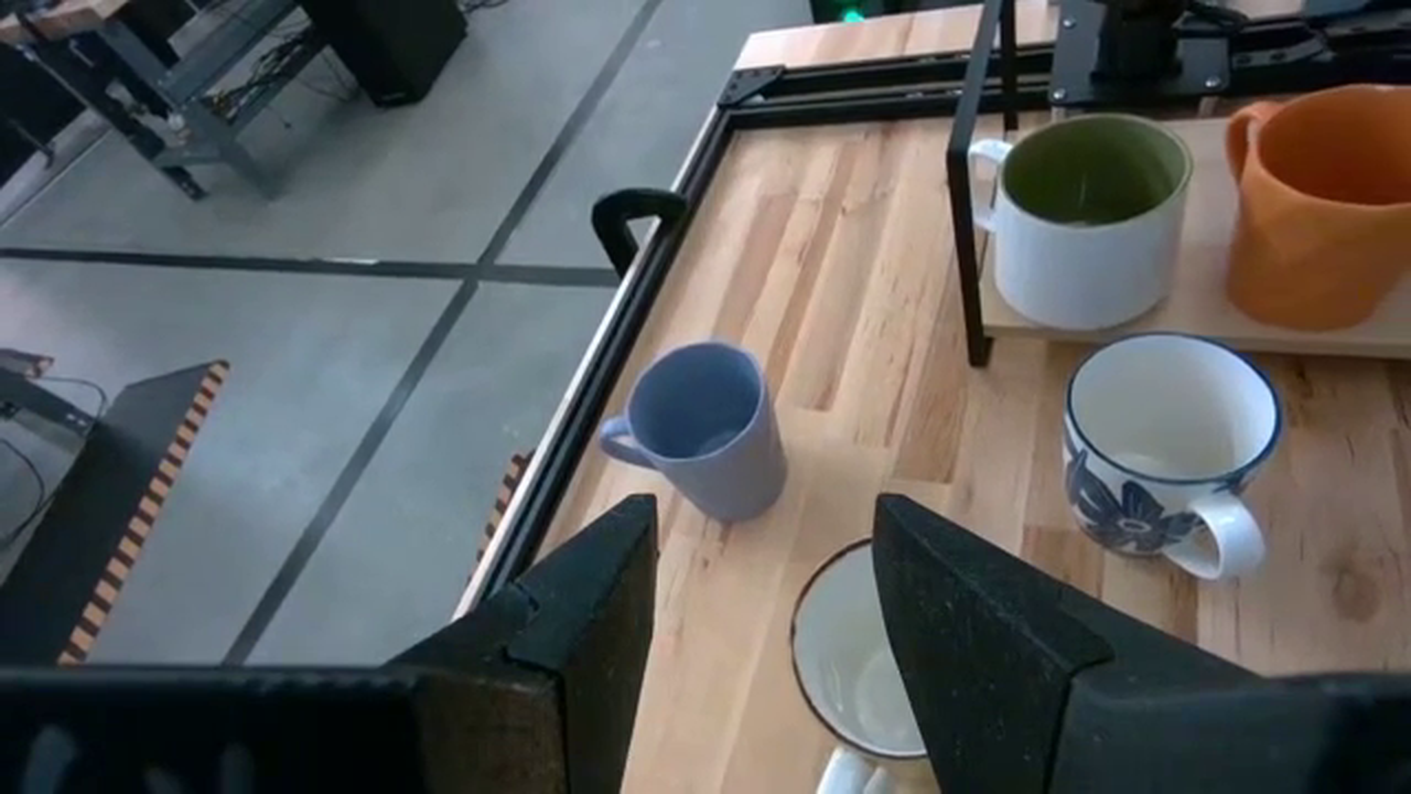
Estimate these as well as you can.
> To bring the white mug at (1173, 417) horizontally closer to the blue-grey mug at (697, 426), is moving it rightward in the image the wrong way?
yes
> In a coordinate system for this image where y increases upward, would the orange mug at (1319, 250) get a lower y value than the white mug at (1173, 417)?
no
> Between the blue-grey mug at (697, 426) and the orange mug at (1319, 250), which has the smaller pixel column number, counting from the image's left edge: the orange mug at (1319, 250) or the blue-grey mug at (697, 426)?
the blue-grey mug
> If the photo is trimmed a little at a time from the bottom, which of the blue-grey mug at (697, 426) or the orange mug at (1319, 250) gets cut off first?
the blue-grey mug
> Which way should the white mug at (1173, 417) slide to get closer to the centre of the photo, right or left?
left
> To drag the orange mug at (1319, 250) away from the centre of the photo, which way should it be pulled, right or left?
right
